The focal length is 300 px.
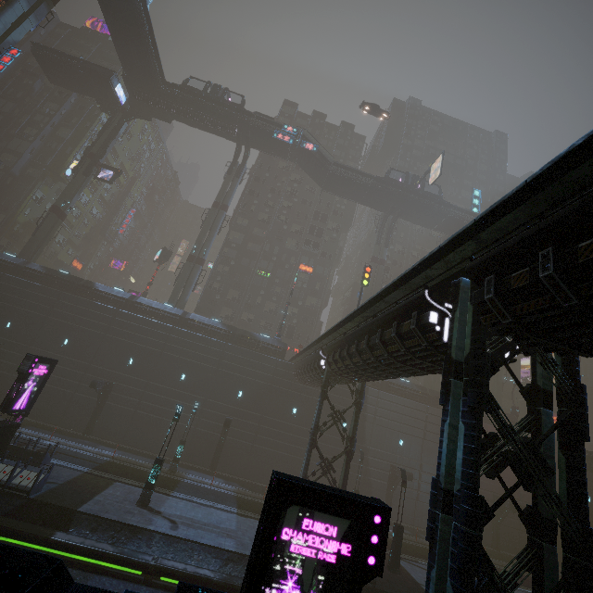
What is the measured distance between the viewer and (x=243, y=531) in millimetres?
17578

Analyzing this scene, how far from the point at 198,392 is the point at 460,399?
2839 cm

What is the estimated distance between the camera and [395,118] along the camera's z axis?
64.2 metres

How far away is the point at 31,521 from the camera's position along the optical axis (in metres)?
13.8

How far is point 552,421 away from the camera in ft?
25.3

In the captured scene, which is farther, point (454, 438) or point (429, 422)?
point (429, 422)

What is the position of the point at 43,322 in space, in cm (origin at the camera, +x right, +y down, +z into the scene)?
(-2575, 268, 3012)

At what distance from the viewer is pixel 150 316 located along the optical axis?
1276 inches

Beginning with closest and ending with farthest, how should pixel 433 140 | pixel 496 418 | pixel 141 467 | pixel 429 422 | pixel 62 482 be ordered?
pixel 496 418, pixel 62 482, pixel 141 467, pixel 429 422, pixel 433 140

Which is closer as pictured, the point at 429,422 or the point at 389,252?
the point at 429,422

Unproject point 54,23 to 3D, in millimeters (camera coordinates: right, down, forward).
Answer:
(-45660, -51422, 55875)

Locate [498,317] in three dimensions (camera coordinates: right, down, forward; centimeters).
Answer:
(457, 47, 672)

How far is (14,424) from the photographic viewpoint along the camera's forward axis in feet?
55.3

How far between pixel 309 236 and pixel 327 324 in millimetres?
26225

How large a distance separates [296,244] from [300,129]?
1719cm

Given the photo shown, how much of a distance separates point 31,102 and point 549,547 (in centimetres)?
7720

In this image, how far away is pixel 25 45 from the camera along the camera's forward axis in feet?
172

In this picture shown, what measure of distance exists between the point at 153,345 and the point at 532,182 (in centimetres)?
3292

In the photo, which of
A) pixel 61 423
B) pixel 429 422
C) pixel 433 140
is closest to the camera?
pixel 61 423

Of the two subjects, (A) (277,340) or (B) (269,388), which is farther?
(A) (277,340)

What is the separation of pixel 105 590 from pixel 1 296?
120 ft

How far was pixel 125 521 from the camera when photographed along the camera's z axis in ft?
48.6

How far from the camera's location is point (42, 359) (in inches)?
690
